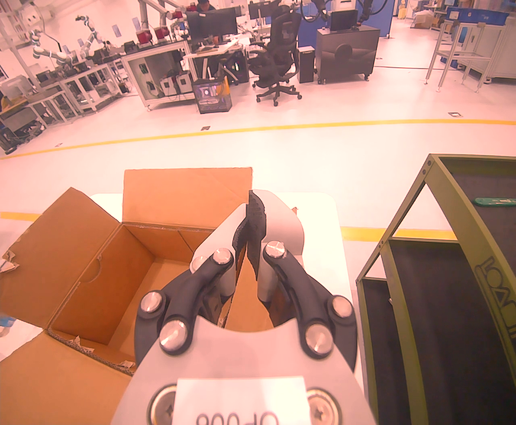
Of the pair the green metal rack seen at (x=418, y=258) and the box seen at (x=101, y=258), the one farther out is the green metal rack.
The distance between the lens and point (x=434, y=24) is 411.2 centimeters.
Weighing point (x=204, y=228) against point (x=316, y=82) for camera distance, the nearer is point (x=204, y=228).
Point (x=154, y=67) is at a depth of 311.4 centimeters.
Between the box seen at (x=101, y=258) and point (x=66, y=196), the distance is 13.6 centimeters.
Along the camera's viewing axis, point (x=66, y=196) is 34.8 centimeters out.
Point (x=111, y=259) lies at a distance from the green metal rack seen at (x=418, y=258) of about 86.2 centimeters.
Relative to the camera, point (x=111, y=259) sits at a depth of 40.7 centimeters.
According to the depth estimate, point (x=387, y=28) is 399.3 centimeters from the camera.
